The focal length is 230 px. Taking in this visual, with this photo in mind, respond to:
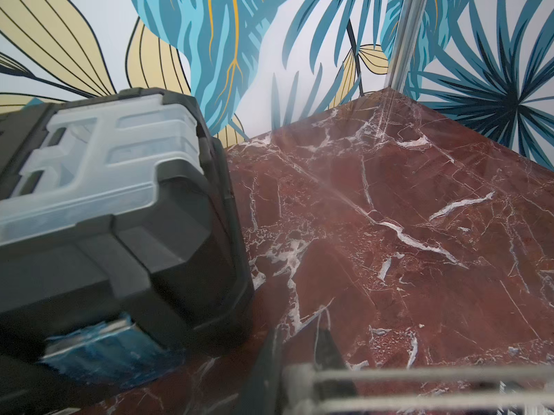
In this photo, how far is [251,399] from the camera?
61 millimetres

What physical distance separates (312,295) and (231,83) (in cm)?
36.0

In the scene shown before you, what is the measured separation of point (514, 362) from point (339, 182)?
28.2 cm

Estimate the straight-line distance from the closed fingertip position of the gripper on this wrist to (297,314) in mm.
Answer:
178

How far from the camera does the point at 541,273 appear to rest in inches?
10.10

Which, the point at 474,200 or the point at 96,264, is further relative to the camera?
the point at 474,200

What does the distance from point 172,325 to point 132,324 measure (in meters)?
0.02

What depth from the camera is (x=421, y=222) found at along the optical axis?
12.56 inches

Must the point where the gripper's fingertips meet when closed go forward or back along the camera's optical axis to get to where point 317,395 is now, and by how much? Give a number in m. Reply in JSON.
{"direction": "back", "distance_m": 0.027}

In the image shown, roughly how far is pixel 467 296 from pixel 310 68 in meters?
0.46

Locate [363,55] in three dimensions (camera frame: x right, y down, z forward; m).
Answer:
(0.203, -0.331, 0.525)

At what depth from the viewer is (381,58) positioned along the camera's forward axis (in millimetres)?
559

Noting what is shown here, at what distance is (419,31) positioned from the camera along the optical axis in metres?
0.51

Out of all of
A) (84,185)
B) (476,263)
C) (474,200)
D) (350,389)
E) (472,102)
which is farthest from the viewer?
(472,102)

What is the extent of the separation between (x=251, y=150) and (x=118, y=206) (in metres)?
0.34

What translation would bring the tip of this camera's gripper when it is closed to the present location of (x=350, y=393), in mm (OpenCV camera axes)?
(11, -3, -34)

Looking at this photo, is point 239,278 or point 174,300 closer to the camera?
point 174,300

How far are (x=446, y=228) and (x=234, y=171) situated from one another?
345mm

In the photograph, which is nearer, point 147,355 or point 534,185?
point 147,355

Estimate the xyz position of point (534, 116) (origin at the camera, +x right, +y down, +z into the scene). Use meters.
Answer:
(0.481, -0.160, 0.394)

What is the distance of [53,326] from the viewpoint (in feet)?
0.41

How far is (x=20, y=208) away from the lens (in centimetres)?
13.4

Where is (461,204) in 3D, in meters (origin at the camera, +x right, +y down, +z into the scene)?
(0.284, -0.004, 0.333)

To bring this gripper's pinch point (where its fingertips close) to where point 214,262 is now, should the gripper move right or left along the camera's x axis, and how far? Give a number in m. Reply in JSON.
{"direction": "left", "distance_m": 0.045}

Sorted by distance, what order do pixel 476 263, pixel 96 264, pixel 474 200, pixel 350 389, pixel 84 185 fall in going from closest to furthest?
1. pixel 350 389
2. pixel 96 264
3. pixel 84 185
4. pixel 476 263
5. pixel 474 200

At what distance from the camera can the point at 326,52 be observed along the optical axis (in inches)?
18.76

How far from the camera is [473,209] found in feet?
1.07
